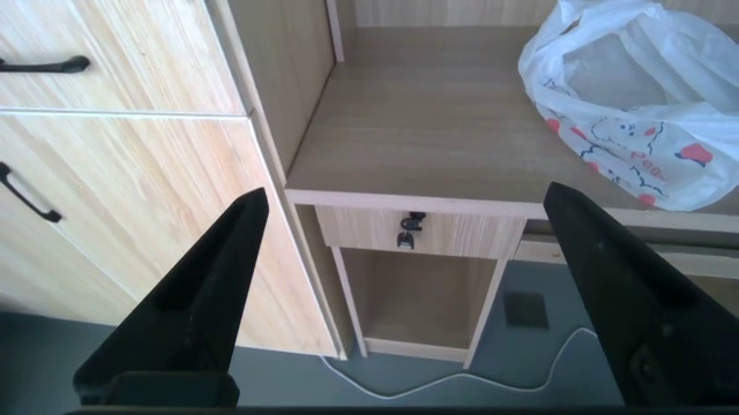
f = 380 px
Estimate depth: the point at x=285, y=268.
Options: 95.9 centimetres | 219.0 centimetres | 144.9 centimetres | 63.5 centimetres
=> 63.5 centimetres
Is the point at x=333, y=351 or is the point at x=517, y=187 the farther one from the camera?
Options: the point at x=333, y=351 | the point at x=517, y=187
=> the point at x=333, y=351
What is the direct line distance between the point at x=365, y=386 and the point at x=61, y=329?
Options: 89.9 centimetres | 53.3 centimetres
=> 89.9 centimetres
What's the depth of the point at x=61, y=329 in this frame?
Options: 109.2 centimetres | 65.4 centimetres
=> 109.2 centimetres
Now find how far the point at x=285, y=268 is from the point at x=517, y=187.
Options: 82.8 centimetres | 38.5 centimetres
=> 38.5 centimetres
